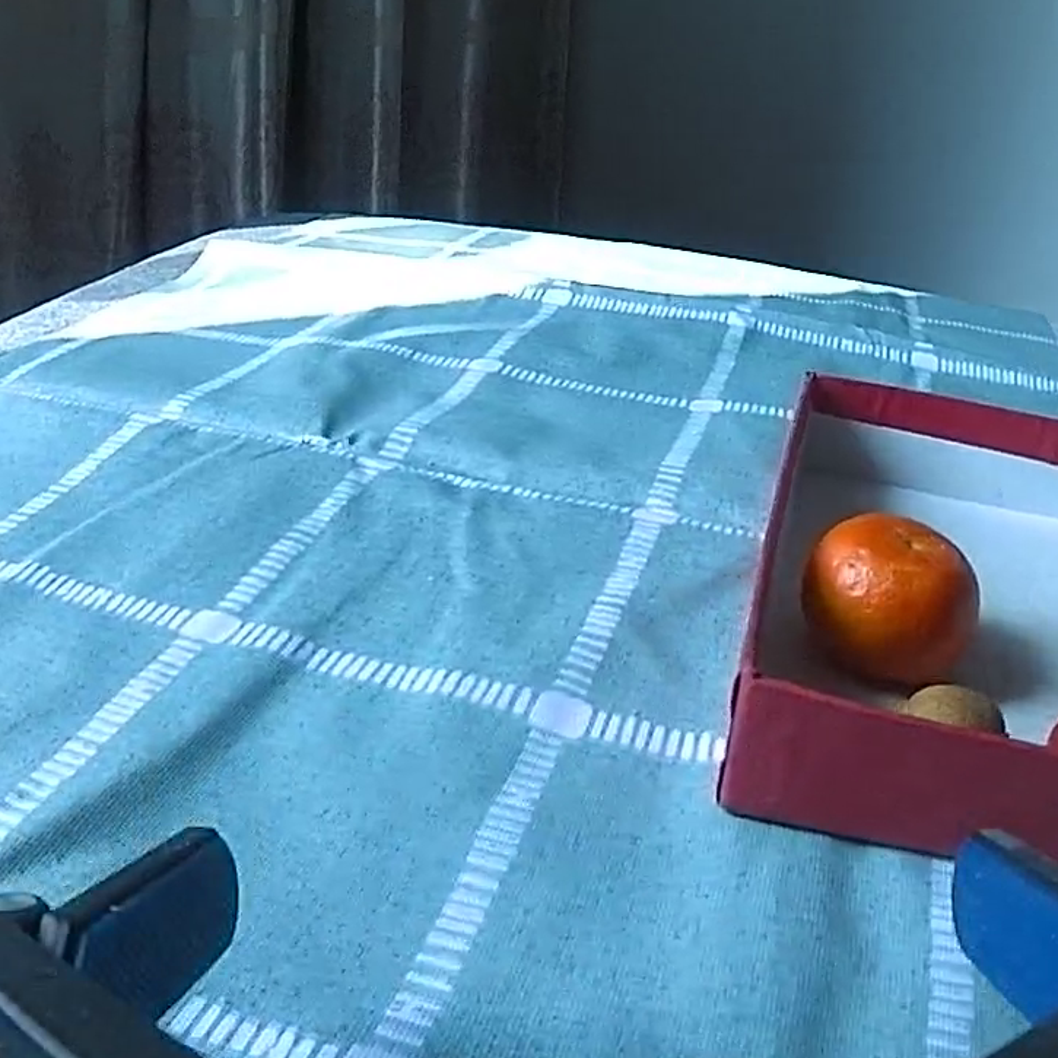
Considering only horizontal position, should the tangerine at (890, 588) be moved right or left to be centred in the frame?
Answer:
left
Please say whether the tangerine is too wide for gripper fingers that open to 6.4 centimeters. Return a boolean.
Answer:
false
